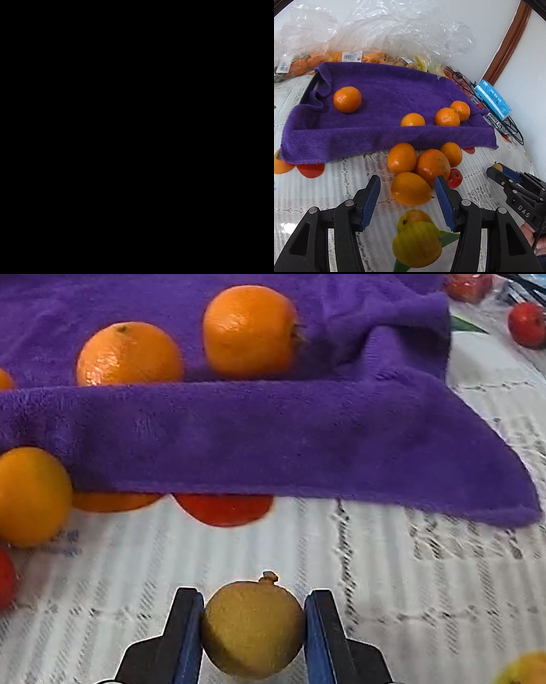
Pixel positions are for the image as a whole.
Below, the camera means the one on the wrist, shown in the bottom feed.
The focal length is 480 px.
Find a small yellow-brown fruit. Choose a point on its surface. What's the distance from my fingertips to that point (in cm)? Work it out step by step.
Where the fingertips would meet: pixel (258, 613), depth ≈ 12.9 cm
Small yellow-brown fruit: pixel (251, 632), depth ≈ 10.4 cm
Forward = object depth - fingertip depth = 10.4 - 12.9 = -2.5 cm
Right of the fingertips ≈ -0.2 cm
Down from the fingertips ≈ -0.3 cm
Straight-line distance = √(forward² + right² + down²) = √((-2.5)² + (-0.2)² + (-0.3)²) = 2.5 cm
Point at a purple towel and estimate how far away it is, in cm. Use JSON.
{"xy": [167, 428], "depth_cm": 15.7}
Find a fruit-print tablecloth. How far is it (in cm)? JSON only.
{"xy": [518, 576], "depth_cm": 14.2}
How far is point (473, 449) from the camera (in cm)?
15.5
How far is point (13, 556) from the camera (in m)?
0.153
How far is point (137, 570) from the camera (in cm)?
15.0
